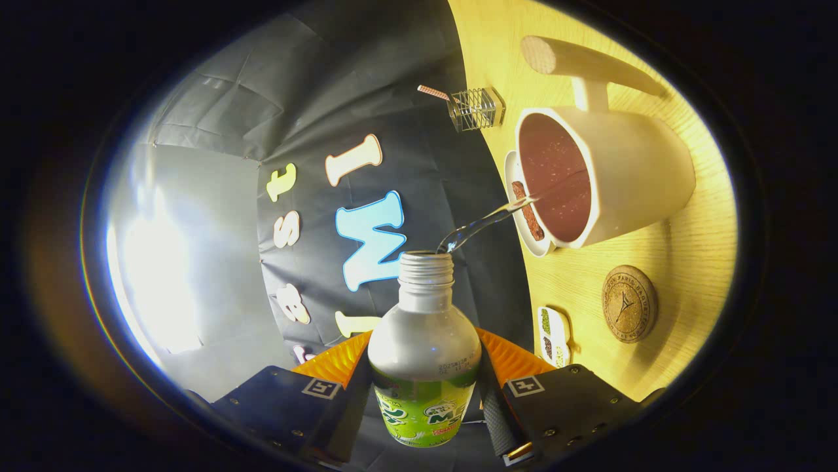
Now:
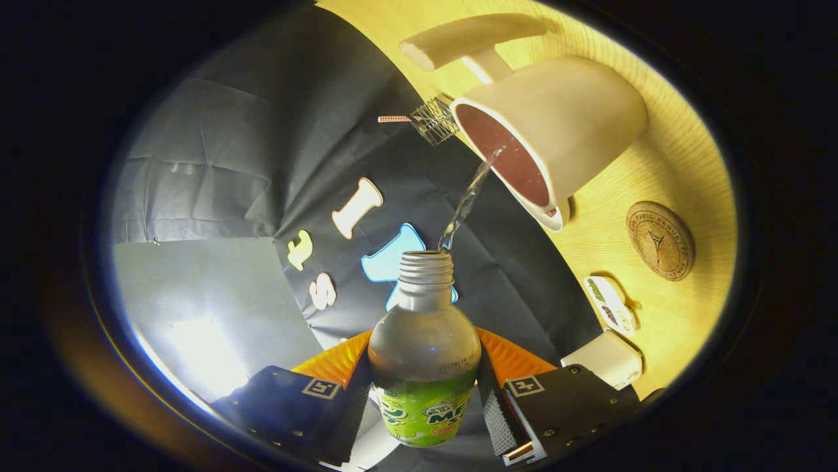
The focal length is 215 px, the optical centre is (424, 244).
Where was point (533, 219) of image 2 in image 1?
[515, 233]
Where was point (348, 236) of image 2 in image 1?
[333, 183]
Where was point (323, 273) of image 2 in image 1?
[294, 211]
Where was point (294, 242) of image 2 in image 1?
[279, 173]
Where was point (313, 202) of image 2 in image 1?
[314, 141]
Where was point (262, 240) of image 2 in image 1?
[249, 162]
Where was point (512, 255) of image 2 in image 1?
[480, 258]
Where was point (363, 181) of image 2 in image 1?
[370, 137]
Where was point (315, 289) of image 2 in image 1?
[280, 225]
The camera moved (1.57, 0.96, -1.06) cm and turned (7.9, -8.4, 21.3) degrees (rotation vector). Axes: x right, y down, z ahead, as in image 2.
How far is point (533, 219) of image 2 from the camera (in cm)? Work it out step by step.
Same point in image 1: (515, 233)
Lens distortion: too large to triangulate
Depth ≈ 55.6 cm
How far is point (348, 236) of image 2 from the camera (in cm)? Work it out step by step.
Same point in image 1: (333, 183)
Lens distortion: too large to triangulate
Depth ≈ 89.6 cm
